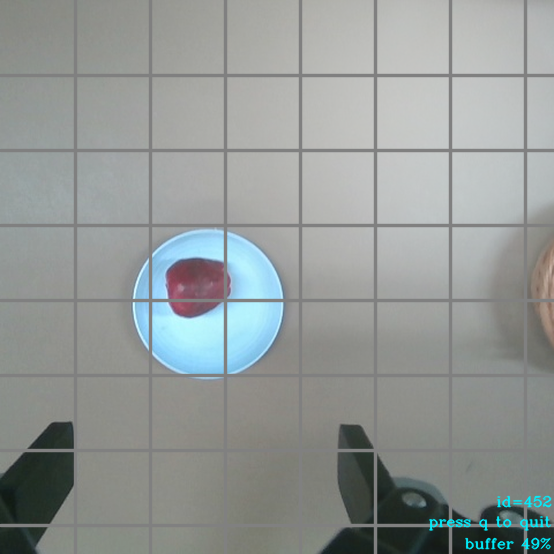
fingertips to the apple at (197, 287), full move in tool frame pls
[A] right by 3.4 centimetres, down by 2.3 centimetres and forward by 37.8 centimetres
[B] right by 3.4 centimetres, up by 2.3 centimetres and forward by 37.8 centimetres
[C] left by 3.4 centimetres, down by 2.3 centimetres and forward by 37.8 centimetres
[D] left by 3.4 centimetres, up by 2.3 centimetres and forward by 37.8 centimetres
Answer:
[D]
